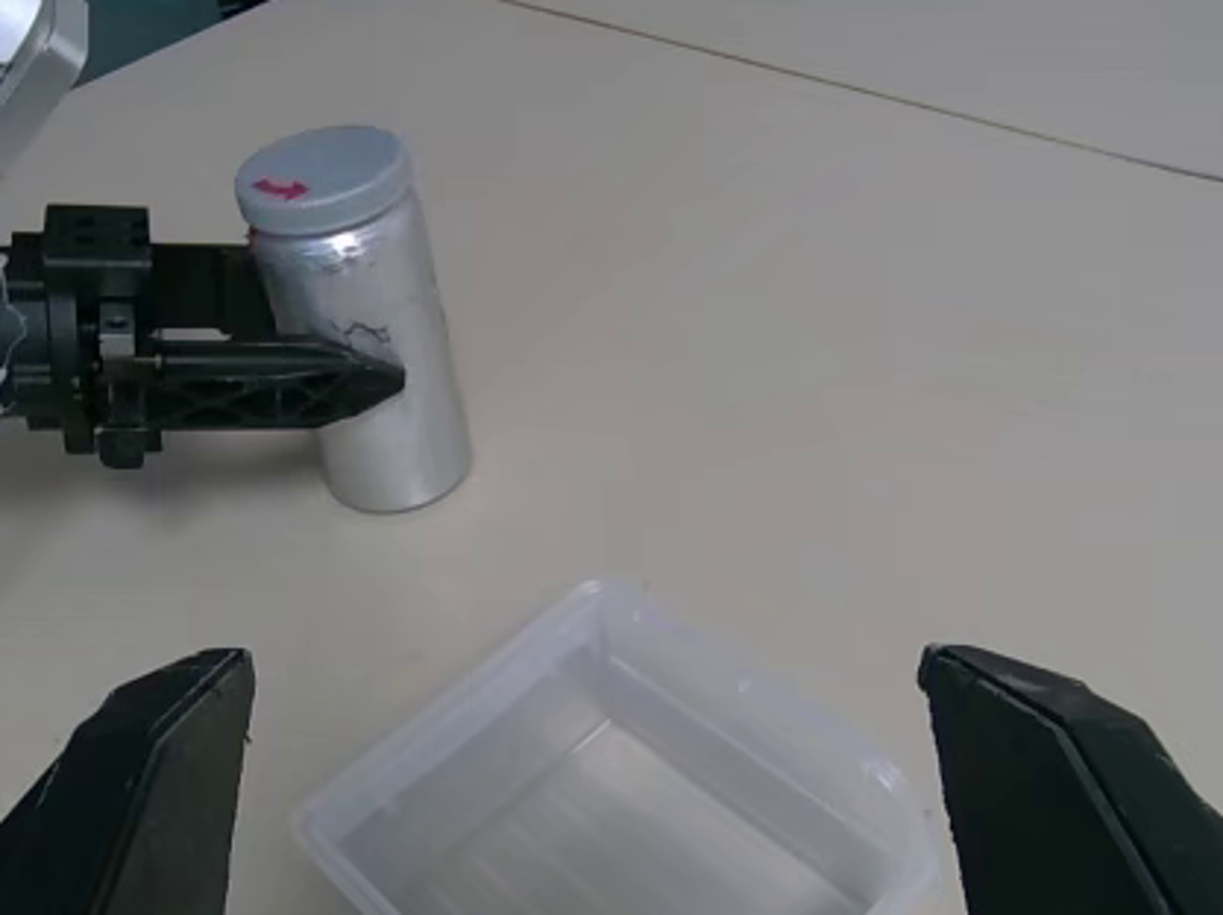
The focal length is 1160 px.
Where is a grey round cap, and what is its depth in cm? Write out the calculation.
Position in the image: (329, 180)
Opposite edges: (236, 193), (410, 168)
Apparent span = √((410 − 236)² + (193 − 168)²) = 176 px
True span ≈ 5.0 cm
Distance from the camera = focal length × true span ÷ apparent span = 1160 × 5.0 ÷ 176 = 33.0 cm
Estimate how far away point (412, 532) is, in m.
0.385
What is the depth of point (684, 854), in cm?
28.4
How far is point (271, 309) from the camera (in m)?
0.355
